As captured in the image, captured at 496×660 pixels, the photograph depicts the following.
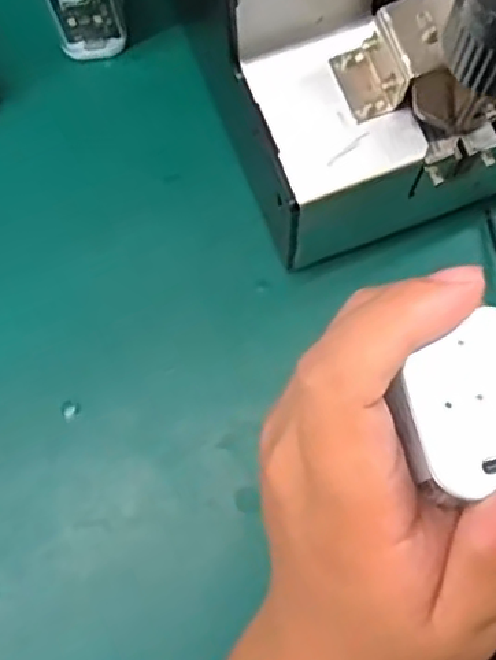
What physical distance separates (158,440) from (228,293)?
0.220 ft

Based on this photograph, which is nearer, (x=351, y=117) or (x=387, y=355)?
(x=387, y=355)

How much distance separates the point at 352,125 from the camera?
0.860ft

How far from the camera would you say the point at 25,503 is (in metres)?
0.32

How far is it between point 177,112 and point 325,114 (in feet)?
0.36

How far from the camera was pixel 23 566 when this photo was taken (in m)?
0.31

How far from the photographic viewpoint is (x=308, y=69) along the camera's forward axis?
266 mm

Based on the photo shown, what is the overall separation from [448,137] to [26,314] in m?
0.19

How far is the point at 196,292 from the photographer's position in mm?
339

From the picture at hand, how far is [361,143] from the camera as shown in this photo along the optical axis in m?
0.26

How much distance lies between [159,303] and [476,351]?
189mm

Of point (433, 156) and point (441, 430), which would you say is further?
point (433, 156)

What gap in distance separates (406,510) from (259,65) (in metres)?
0.16

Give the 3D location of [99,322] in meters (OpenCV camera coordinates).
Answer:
(-0.062, -0.004, 0.339)

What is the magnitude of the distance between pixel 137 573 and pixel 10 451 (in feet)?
0.23

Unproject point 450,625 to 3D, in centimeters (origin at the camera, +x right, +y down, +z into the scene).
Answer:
(4.6, 6.7, 18.0)

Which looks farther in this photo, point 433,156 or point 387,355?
point 433,156

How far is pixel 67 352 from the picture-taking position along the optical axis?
33.4 centimetres

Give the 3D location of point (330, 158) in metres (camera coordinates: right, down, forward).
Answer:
(0.028, -0.057, 0.262)

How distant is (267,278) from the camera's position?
0.34 m

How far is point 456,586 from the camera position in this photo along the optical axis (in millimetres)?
179
